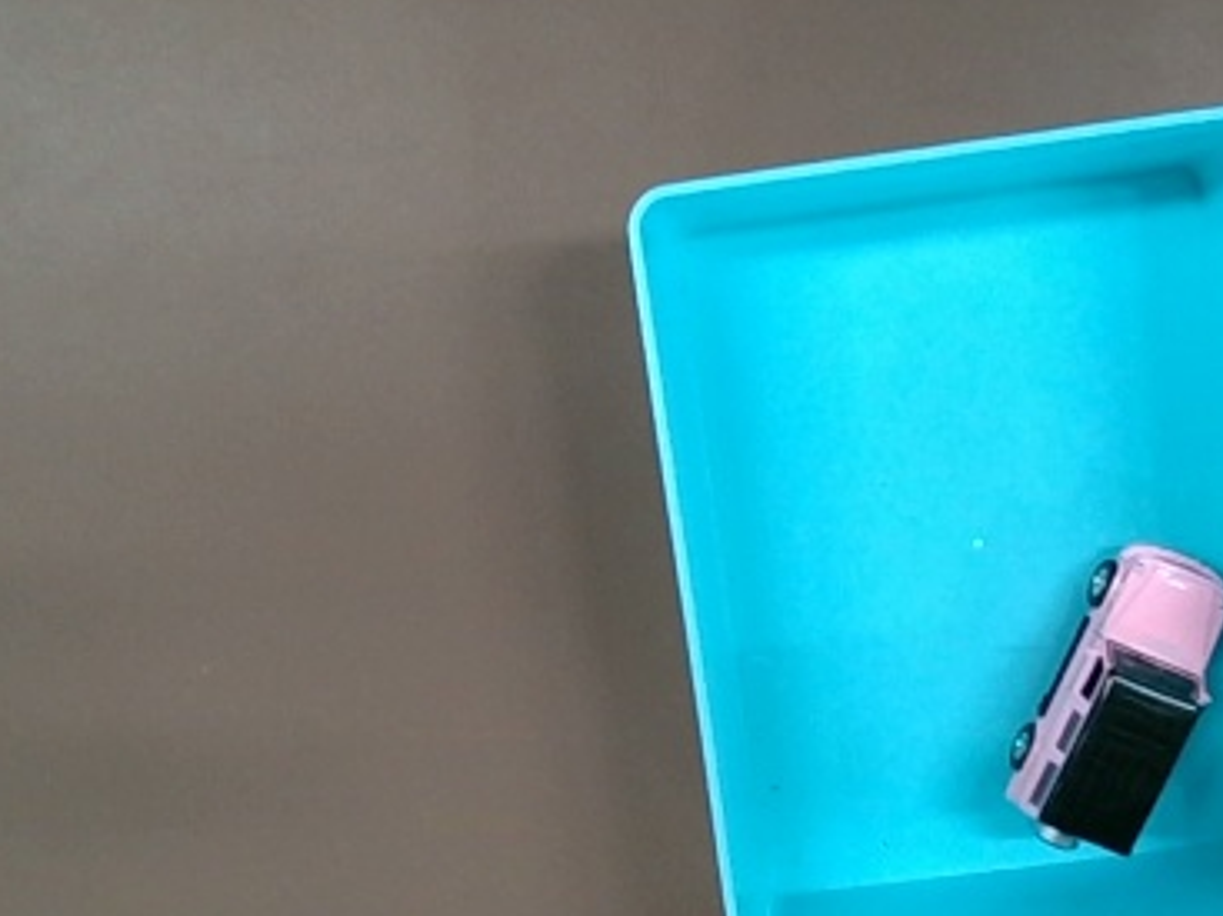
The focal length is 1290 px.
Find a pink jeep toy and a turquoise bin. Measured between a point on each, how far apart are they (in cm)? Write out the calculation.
Pink jeep toy: pixel (1114, 721), depth ≈ 51.7 cm
Turquoise bin: pixel (958, 371), depth ≈ 55.1 cm
Offset across the image ≈ 15.5 cm
Depth offset = 55.1 − 51.7 = 3.4 cm
Distance = √(offset across the image² + depth offset²) = √(15.5² + 3.4²) = 15.9 cm
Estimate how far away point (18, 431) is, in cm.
56.6
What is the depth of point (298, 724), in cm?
58.3
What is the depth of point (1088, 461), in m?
0.56
